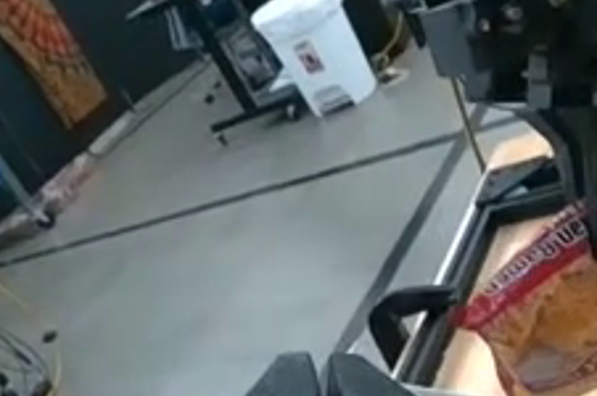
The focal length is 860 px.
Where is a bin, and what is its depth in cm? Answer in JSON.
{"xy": [302, 22], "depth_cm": 475.3}
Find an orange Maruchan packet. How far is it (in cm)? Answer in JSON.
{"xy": [571, 315], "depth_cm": 39.3}
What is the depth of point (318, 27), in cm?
473.6
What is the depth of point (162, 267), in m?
4.111
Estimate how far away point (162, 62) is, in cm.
648.3
